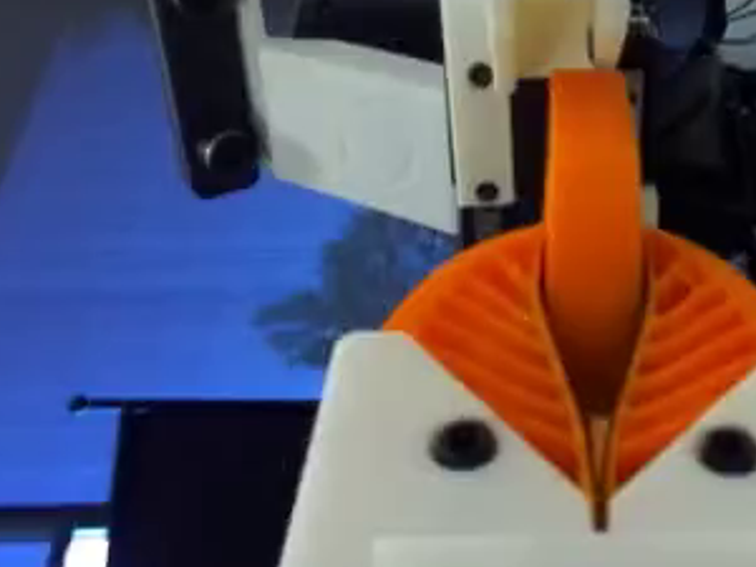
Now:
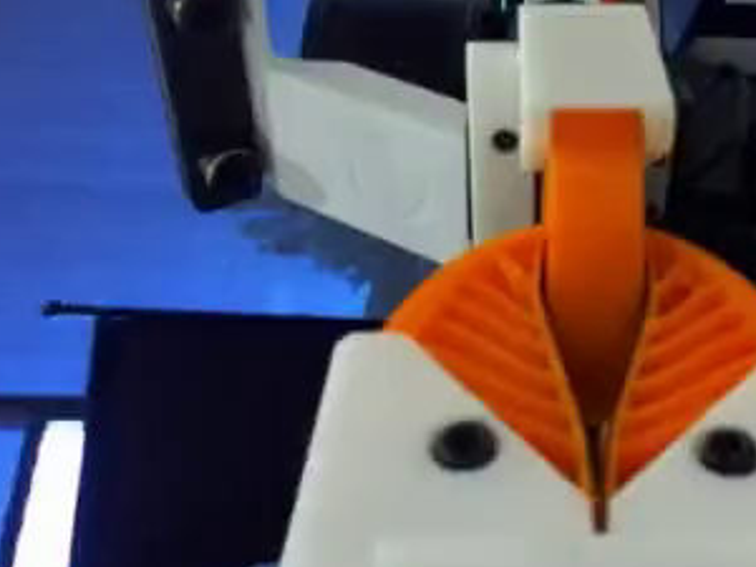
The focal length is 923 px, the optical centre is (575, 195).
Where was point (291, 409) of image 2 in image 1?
hidden
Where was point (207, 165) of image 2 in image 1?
[205, 147]
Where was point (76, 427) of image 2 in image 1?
[101, 534]
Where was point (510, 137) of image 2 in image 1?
[484, 71]
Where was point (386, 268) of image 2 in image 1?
hidden
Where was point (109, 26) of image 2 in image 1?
[136, 134]
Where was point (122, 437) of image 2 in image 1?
[148, 530]
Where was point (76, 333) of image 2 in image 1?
[104, 438]
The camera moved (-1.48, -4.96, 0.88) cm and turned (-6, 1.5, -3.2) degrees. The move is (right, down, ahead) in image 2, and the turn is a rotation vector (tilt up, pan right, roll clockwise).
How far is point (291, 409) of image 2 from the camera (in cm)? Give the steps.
Match in image 1: hidden, so can't triangulate
Depth: about 151.5 cm
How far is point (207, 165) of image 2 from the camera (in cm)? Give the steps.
Match in image 1: (205, 147)
Lens distortion: small
Without the rotation = (205, 147) rotated by (6, -1.5, 3.2) degrees = (178, 26)
Disparity in y = 26 - 165 = -139 px
Pixels from centre = 26 - 195 = -169 px
Depth = (focal length * move down - pixels from centre * move ahead) / disparity = (923 * (-4.96) - (-169) * 0.88) / (-139) = (-4578.08 - (-148.72)) / (-139) = -4429.36 / (-139) = 31.9 cm
